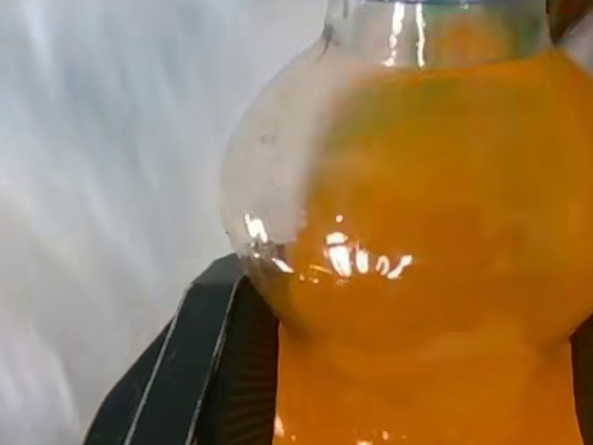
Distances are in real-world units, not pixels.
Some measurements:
Tell me how far it is between the point at column 494, row 357 and the point at column 314, row 156. A rough figure will do.
Answer:
3 centimetres.
From the viewpoint of this shot, is the point at column 494, row 357 under 20 centimetres away?
Answer:
Yes.
Tell me the distance between the point at column 497, row 361 and the point at column 414, row 2. A rough figure will do.
Answer:
4 centimetres.
For this image, determine the depth of the point at column 314, row 156. A rough figure will do.
Answer:
7 centimetres.
